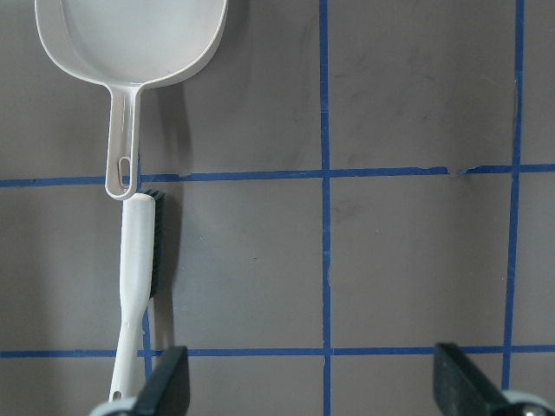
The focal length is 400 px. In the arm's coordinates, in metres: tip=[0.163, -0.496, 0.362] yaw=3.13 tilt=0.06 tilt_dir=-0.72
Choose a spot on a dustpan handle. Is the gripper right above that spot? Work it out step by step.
Dustpan handle: pixel (122, 160)
Going straight down, the gripper lands at: (302, 236)
Offset right in the image ≈ -0.214 m
Offset up in the image ≈ 0.101 m
Image right, in the arm's axes = (cos(yaw), sin(yaw)) = (cos(3.13), sin(3.13)) = (-1.000, 0.012)
Image up, in the arm's axes = (-sin(yaw), cos(yaw)) = (-0.012, -1.000)
Move = offset right × image right + offset up × image up = -0.214 × (-1.000, 0.012) + 0.101 × (-0.012, -1.000) = (0.213, -0.104) m
New position = tip + move = (0.163, -0.496) + (0.213, -0.104) = (0.376, -0.600) m
Length of the move = √(0.213² + (-0.104)²) = 0.237 m
Lined up (within 0.02 m)? 0.237 ≥ 0.02, so no
